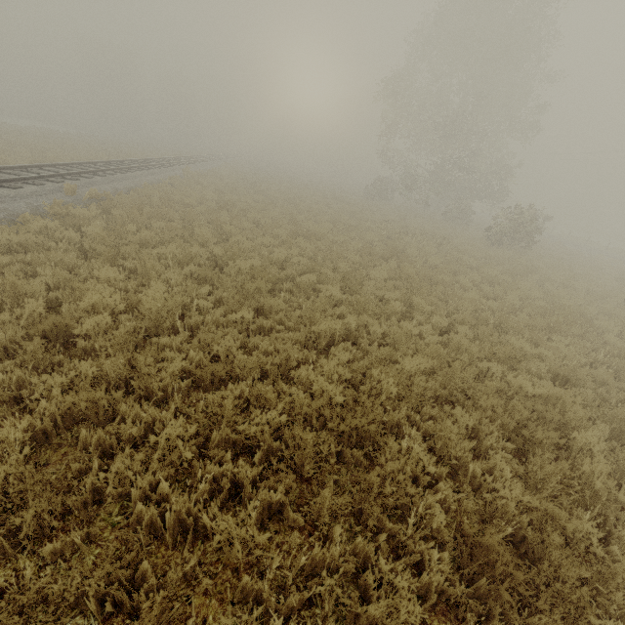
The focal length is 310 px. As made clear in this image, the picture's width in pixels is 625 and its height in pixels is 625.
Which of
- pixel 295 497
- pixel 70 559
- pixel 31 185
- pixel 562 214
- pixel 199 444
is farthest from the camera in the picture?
pixel 562 214

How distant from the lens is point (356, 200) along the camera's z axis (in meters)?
31.2

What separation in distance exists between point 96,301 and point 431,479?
6.04 metres

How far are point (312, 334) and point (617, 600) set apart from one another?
199 inches

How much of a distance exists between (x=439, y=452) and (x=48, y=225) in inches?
415

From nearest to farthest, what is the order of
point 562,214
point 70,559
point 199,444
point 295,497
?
point 70,559 < point 295,497 < point 199,444 < point 562,214

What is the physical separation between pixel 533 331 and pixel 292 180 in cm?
3160

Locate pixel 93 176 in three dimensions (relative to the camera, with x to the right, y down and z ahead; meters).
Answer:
(-10.40, -6.46, 14.82)

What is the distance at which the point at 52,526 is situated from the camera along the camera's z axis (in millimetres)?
2961

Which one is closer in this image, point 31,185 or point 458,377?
point 458,377

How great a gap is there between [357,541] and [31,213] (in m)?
11.9

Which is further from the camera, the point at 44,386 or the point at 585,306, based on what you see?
the point at 585,306

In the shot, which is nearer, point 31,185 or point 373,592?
point 373,592

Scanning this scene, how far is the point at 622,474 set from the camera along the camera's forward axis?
15.5 ft

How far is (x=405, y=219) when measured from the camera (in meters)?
24.6

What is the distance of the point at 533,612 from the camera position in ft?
9.17

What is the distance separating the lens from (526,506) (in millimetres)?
3941

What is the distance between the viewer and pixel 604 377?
684cm

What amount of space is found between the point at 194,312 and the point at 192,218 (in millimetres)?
7203

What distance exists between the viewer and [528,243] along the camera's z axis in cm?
2114

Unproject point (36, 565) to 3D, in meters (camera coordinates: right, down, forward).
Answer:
(-2.38, 2.18, 2.69)

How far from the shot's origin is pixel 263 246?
1132 centimetres
